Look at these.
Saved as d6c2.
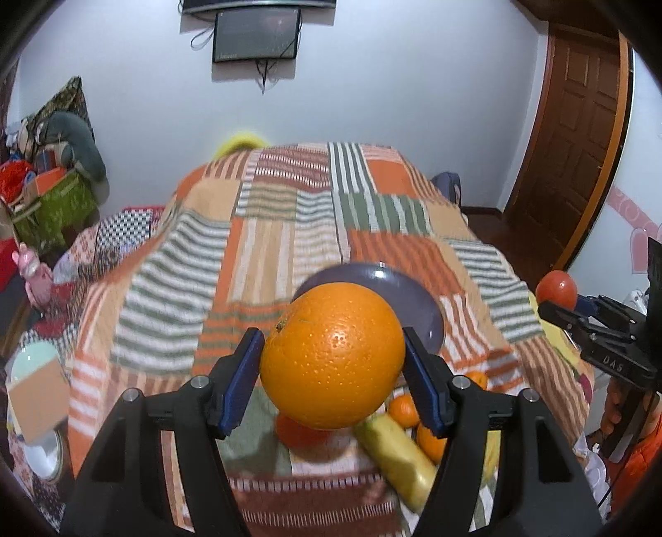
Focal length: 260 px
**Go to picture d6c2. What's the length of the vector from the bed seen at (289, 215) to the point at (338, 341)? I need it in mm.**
approx. 415 mm

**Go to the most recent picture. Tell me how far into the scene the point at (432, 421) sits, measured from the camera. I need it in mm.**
approx. 63 mm

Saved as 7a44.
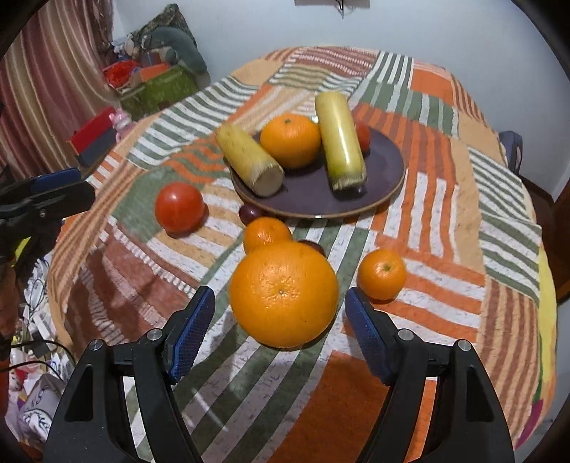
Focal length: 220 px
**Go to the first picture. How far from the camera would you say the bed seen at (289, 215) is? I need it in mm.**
approx. 476 mm

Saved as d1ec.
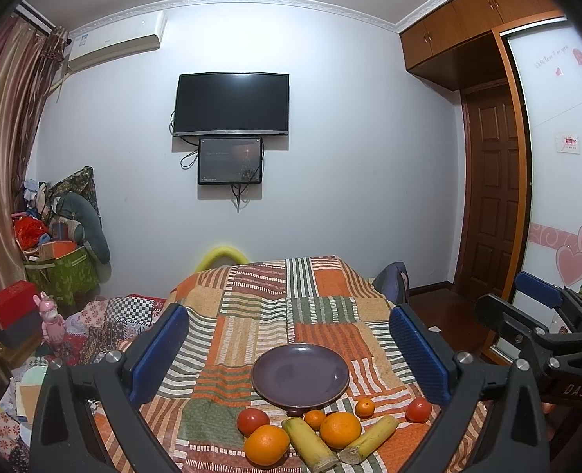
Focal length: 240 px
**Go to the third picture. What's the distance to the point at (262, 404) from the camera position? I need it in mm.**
approx. 350 mm

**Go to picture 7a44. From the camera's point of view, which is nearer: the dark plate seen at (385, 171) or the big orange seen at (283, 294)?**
the big orange

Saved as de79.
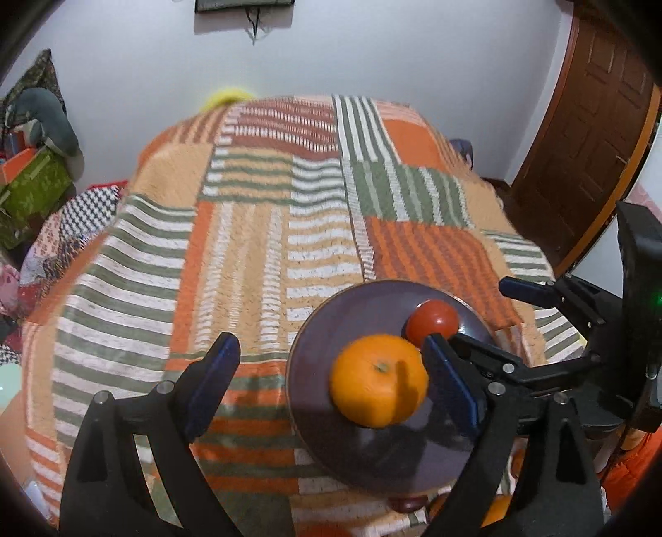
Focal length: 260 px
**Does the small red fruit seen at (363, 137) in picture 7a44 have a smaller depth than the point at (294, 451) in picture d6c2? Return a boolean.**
false

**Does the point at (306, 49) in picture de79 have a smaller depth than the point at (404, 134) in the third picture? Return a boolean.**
true

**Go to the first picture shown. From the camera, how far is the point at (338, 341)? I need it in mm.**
approx. 89 mm

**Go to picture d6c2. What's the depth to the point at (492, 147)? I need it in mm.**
approx. 1540 mm

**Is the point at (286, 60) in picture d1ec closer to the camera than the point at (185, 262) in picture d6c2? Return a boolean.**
false

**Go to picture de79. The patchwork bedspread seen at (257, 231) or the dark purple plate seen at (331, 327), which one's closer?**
the dark purple plate

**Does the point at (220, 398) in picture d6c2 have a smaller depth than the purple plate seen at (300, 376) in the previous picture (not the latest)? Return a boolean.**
true

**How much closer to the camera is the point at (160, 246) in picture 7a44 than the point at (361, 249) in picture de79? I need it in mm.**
86 mm

